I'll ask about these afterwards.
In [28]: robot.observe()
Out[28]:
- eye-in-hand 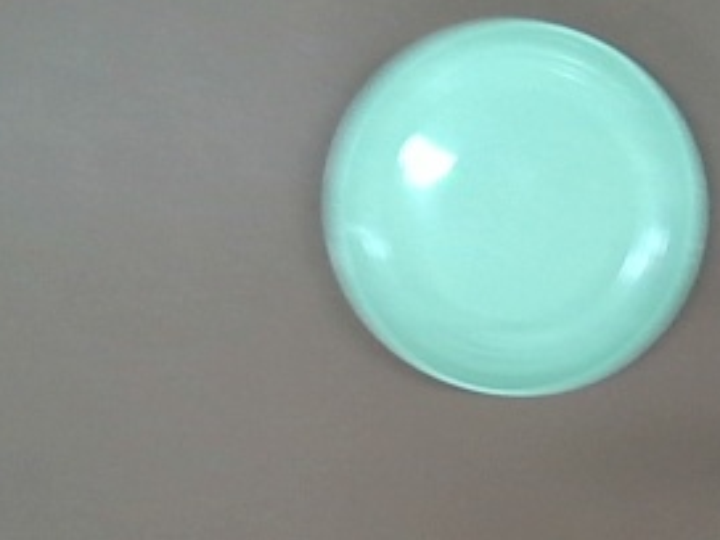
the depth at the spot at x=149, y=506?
around 621 mm
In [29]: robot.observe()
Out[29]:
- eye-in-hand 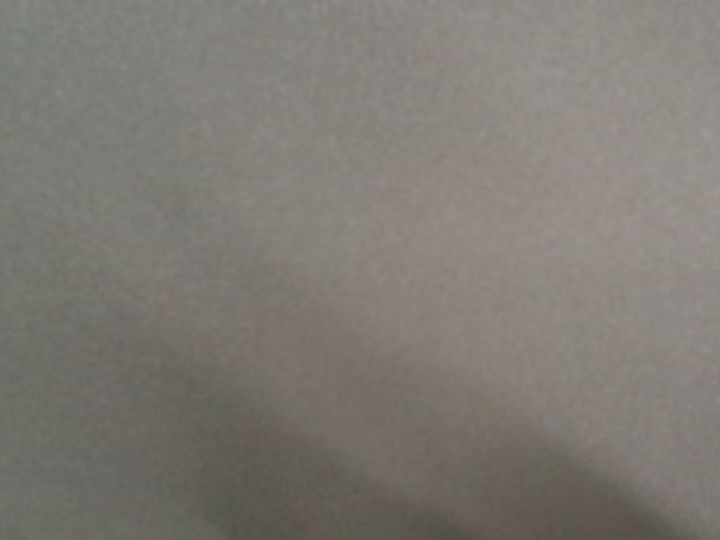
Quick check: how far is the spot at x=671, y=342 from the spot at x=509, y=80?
around 40 mm
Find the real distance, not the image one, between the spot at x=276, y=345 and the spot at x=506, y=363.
around 31 mm
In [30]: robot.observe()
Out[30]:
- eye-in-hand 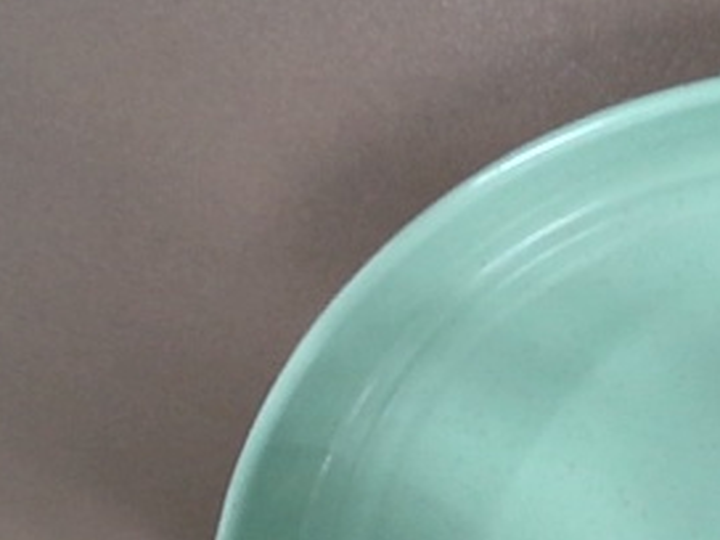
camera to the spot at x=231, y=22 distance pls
around 180 mm
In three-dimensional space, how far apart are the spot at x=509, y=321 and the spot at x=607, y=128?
around 40 mm
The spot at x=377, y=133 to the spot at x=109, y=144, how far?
around 47 mm
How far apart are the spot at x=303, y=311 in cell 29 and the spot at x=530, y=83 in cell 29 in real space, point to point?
around 42 mm
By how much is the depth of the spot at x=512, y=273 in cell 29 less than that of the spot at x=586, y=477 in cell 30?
38 mm
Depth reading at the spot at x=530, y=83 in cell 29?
around 131 mm
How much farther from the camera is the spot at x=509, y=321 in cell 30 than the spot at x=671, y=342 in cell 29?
36 mm
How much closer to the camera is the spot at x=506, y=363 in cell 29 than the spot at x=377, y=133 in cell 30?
40 mm
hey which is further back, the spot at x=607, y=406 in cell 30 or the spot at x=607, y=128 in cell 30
the spot at x=607, y=406 in cell 30
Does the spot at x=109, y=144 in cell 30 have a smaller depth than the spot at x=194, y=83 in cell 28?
yes
